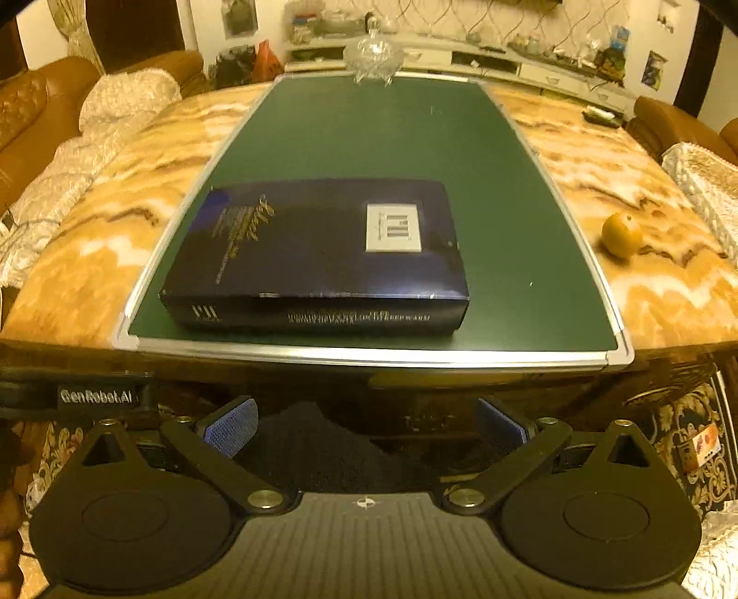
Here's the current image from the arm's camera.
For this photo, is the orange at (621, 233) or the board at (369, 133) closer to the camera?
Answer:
The orange
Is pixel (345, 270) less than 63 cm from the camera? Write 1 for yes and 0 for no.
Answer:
1
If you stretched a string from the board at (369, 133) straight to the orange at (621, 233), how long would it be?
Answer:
44 cm
